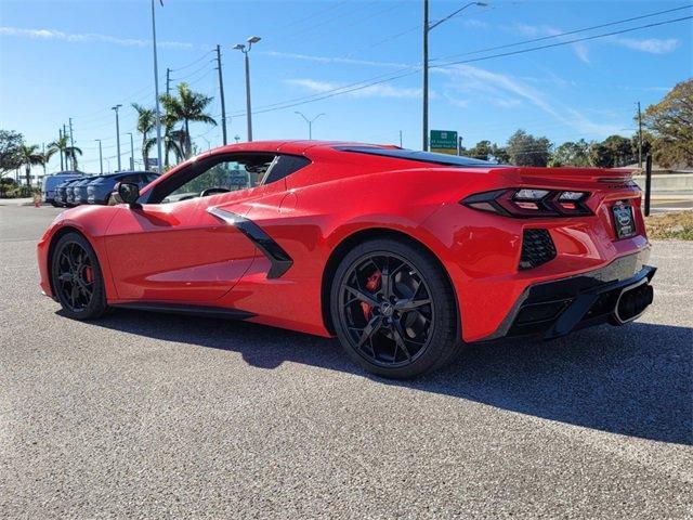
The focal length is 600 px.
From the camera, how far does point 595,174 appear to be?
308cm

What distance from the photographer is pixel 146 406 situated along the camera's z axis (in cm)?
289

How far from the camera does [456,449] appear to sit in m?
2.38

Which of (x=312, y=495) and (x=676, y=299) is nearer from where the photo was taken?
(x=312, y=495)

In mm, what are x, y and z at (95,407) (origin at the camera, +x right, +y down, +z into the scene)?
(-1203, 709, 2889)

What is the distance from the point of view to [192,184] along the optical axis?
4289mm

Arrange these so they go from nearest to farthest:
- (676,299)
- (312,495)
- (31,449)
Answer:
1. (312,495)
2. (31,449)
3. (676,299)

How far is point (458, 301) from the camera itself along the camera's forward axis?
292 cm

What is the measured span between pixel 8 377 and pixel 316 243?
1.90 metres

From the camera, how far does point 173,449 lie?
2436mm

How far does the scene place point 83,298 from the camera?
4727 mm

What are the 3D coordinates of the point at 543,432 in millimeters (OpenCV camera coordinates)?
(817, 718, 2504)

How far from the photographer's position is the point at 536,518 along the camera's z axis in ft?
6.21

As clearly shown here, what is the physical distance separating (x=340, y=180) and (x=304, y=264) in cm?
52

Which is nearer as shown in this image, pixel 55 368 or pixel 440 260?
pixel 440 260

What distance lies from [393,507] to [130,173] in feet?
66.2

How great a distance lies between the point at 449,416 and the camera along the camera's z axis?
2.69 m

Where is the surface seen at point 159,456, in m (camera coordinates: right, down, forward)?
(-0.74, 0.77, 2.37)

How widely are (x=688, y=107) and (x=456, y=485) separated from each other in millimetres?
71016

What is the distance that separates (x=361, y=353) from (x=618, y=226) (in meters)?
1.53

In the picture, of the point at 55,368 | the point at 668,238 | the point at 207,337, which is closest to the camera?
the point at 55,368

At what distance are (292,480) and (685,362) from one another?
2.39m

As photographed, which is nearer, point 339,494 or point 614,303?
point 339,494
